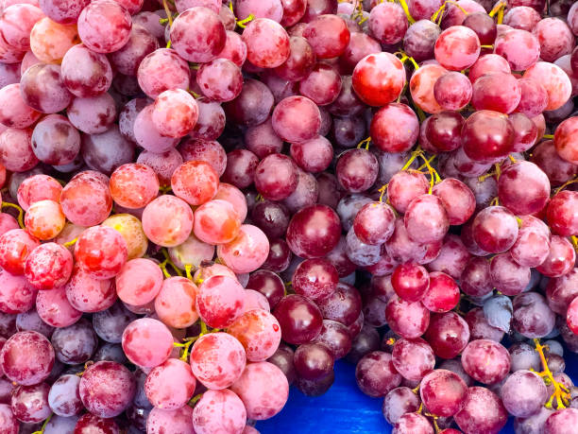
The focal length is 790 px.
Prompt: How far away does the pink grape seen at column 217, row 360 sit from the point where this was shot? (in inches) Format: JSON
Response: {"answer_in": 12.7}

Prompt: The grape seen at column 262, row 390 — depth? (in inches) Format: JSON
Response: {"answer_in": 13.2}

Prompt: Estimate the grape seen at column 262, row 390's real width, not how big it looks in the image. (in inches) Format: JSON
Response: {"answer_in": 0.9}

